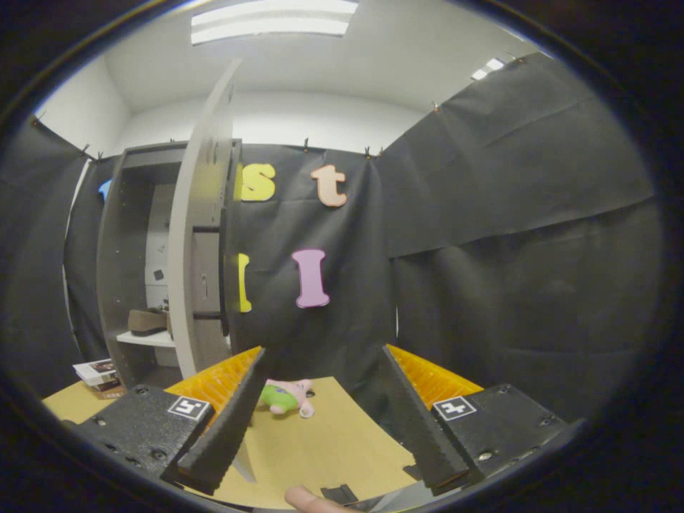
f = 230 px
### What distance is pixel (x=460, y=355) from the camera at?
about 76 centimeters

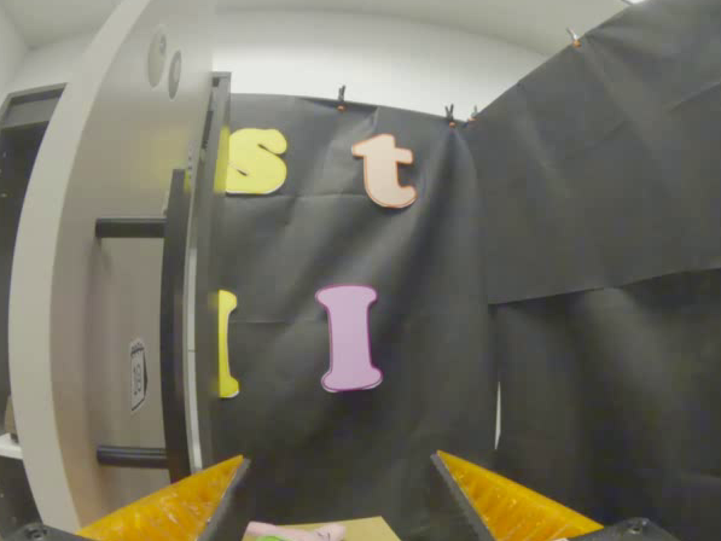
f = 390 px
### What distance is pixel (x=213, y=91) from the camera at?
about 53 centimeters

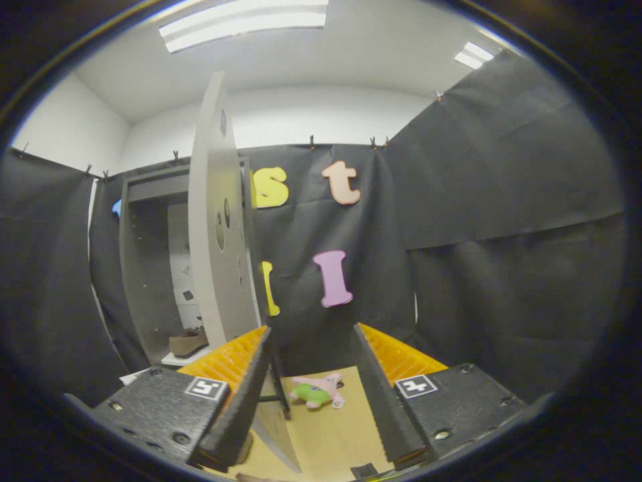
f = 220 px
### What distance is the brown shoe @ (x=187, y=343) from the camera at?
about 52 centimeters

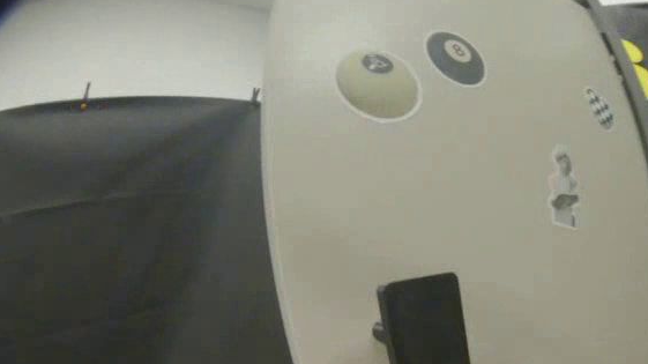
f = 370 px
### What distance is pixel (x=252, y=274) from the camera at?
about 120 centimeters

